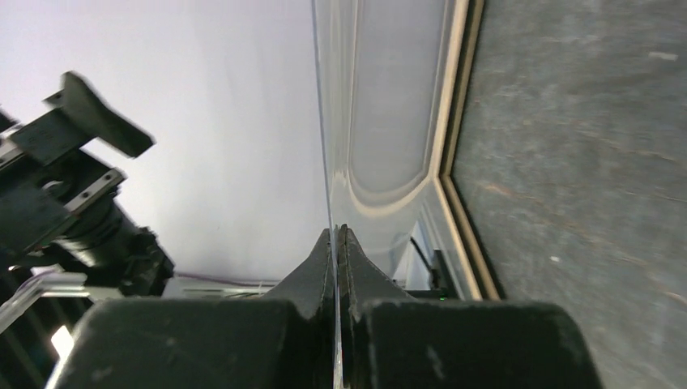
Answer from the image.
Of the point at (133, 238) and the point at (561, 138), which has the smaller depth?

The point at (561, 138).

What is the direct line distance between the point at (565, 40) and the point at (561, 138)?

61 mm.

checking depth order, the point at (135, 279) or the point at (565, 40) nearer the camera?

The point at (565, 40).

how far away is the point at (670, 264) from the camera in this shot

149 mm.

